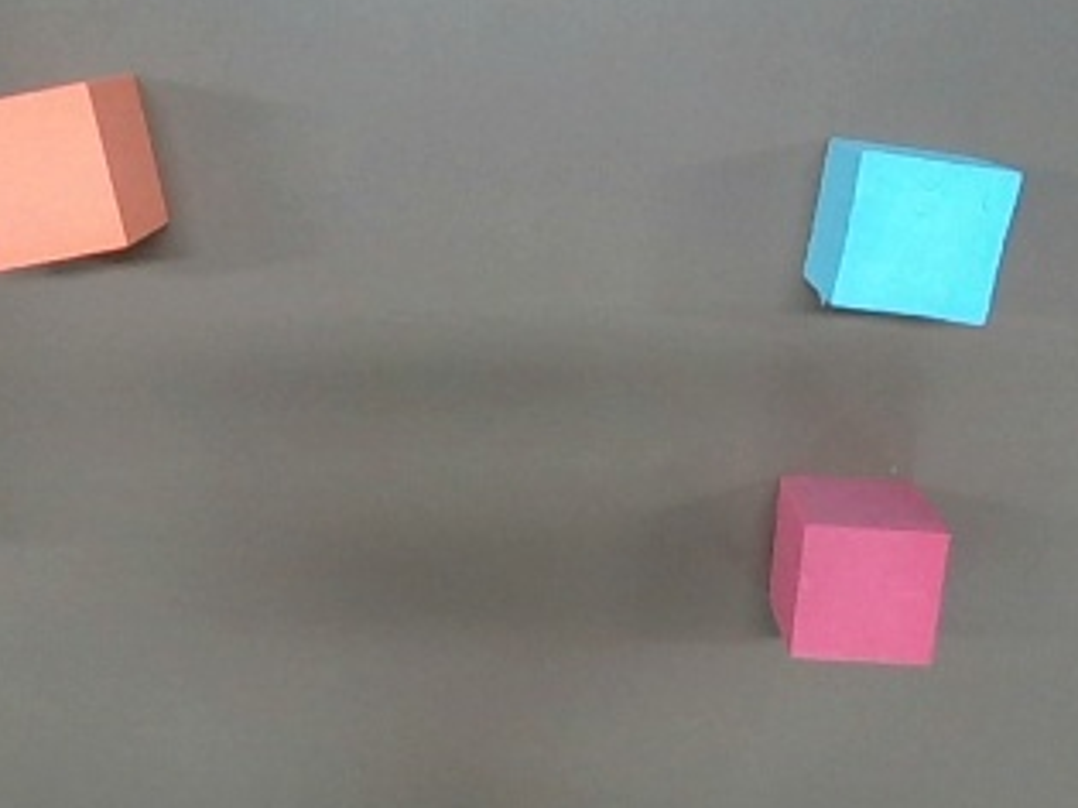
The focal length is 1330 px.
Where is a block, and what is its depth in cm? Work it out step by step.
Location: (53, 169)
Edges: (36, 90), (70, 258)
Size in pixels = √((70 - 36)² + (258 - 90)²) = 171 px
True size ≈ 6.2 cm
Distance from the camera = focal length · true size / size in pixels = 1330 · 6.2 / 171 = 48.2 cm
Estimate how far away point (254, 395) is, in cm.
57.4
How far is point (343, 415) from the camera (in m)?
0.576
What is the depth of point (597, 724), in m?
0.615
